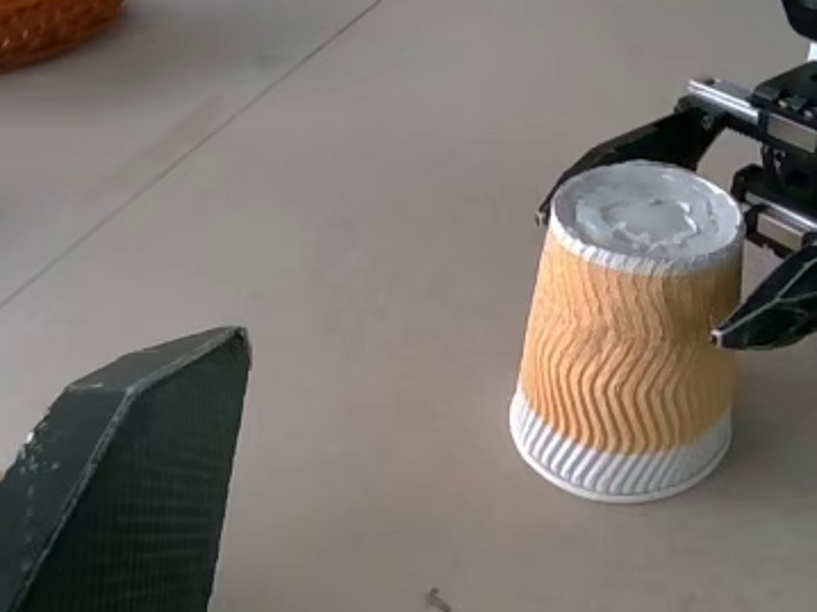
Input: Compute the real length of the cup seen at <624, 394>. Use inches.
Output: 4.0 inches
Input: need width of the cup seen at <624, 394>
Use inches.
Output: 2.0 inches
